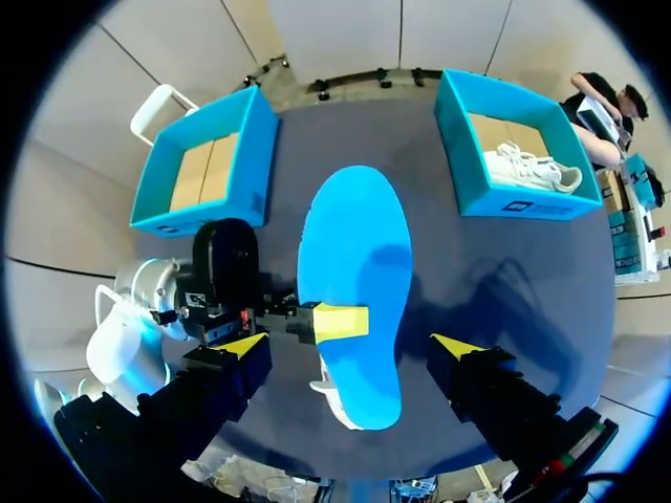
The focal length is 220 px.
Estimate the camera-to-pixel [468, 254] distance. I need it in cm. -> 39.2 cm from the camera.
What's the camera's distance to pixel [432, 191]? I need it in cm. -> 41.6 cm.
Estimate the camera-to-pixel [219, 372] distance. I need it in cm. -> 6.0 cm, roughly.
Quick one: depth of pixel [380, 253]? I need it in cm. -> That's 16.1 cm.
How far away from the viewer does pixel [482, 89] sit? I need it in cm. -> Pixel [482, 89] sits about 32.9 cm away.
